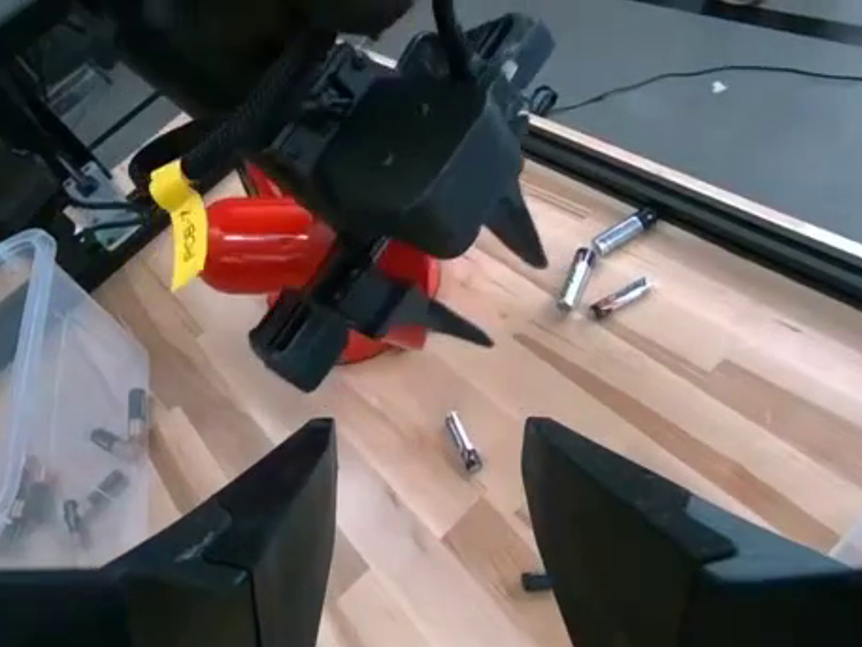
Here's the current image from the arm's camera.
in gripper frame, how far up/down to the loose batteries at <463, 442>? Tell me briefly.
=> Shift 0.151m down.
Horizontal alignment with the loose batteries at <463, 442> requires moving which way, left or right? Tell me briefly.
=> That's right.
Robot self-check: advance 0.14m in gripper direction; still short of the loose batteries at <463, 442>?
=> Yes
